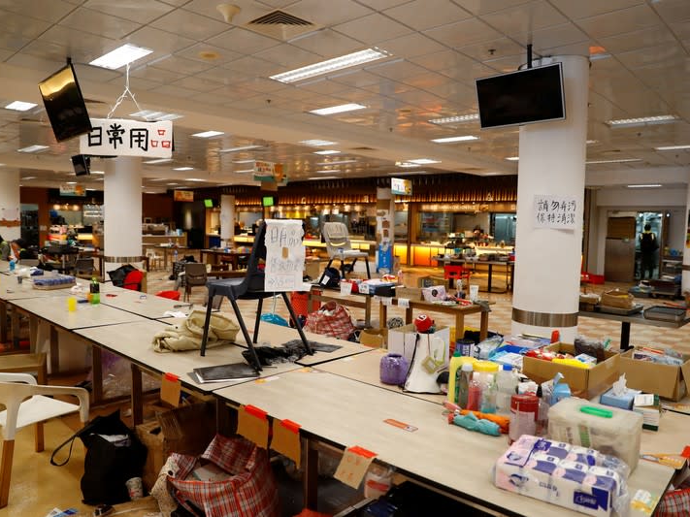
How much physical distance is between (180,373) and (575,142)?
4333mm

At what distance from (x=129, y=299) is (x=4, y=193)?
1500 centimetres

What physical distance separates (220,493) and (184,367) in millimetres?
763

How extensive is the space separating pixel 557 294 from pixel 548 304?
0.13 meters

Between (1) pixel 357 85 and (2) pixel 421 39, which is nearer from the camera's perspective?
(2) pixel 421 39

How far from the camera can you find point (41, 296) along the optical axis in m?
5.34

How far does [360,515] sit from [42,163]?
1585 cm

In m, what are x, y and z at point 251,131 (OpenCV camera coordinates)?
(-1.60, -2.18, 8.67)

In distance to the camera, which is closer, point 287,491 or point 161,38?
point 287,491

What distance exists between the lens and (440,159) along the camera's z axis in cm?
1212

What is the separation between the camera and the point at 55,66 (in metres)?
5.62

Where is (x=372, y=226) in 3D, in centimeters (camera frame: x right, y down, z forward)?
(115, -136, 2160)

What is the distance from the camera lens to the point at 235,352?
10.7ft

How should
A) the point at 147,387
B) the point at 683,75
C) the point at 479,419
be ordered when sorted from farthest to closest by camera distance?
the point at 683,75, the point at 147,387, the point at 479,419

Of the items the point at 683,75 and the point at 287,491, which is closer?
the point at 287,491

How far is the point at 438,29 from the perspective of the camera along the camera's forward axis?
4518 millimetres

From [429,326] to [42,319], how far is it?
352 centimetres

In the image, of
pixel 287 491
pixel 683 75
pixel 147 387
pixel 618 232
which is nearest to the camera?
pixel 287 491

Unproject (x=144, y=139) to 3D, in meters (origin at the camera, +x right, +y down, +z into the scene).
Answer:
(-2.15, -1.27, 5.37)

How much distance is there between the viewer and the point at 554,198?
16.9ft

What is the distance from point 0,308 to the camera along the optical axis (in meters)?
6.54

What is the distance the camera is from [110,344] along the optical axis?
3323 mm

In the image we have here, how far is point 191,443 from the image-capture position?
9.70 feet
